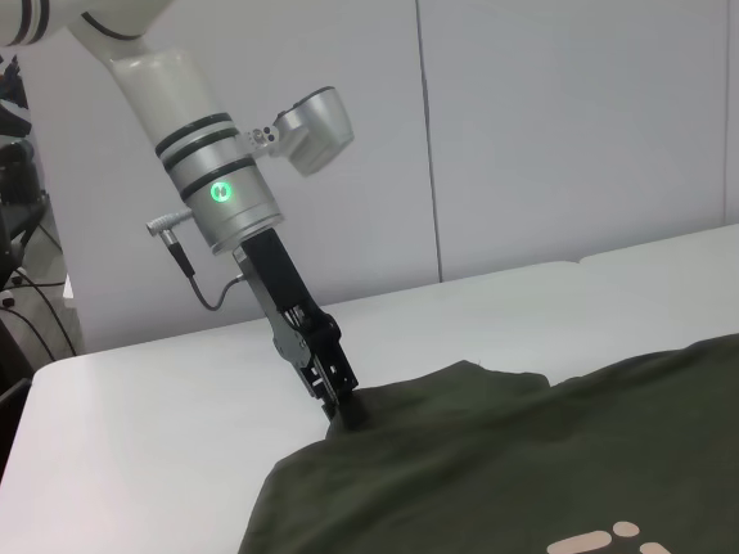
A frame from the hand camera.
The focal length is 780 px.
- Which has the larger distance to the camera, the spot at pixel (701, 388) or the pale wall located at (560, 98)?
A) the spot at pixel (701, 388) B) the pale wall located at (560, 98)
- B
